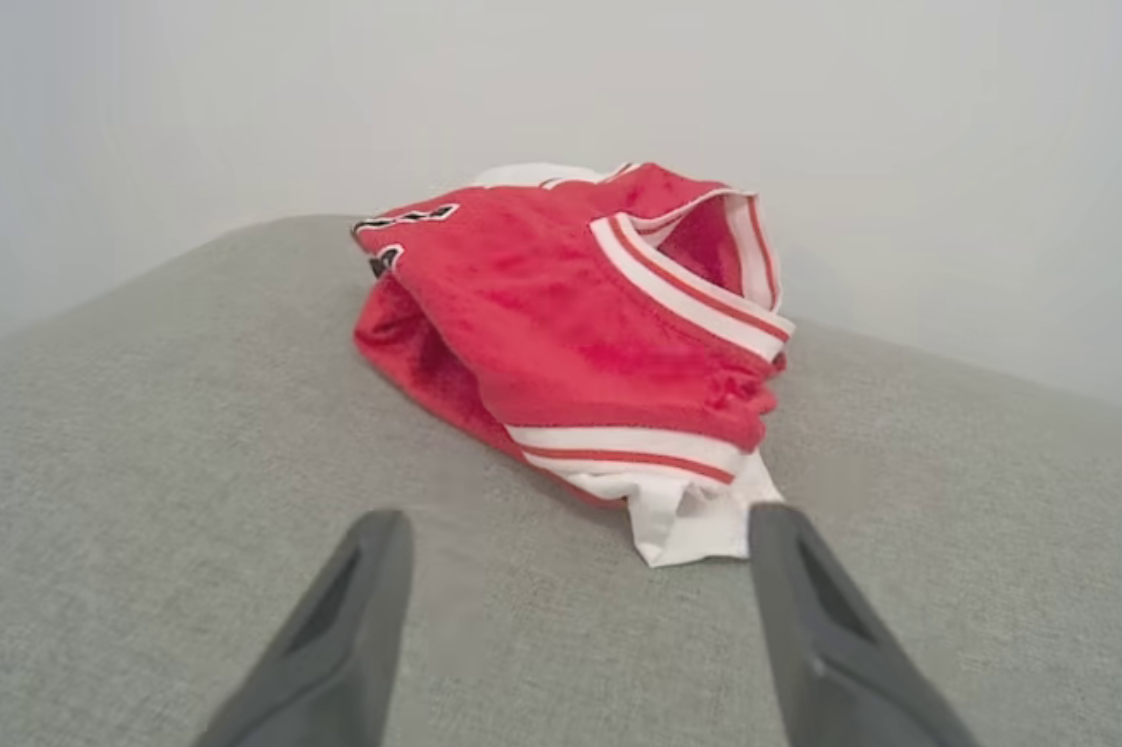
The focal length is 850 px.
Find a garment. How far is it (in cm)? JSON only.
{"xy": [577, 326], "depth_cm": 31.9}
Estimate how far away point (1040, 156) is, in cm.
60.8
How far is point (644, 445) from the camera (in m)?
0.29
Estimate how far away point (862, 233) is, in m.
0.66
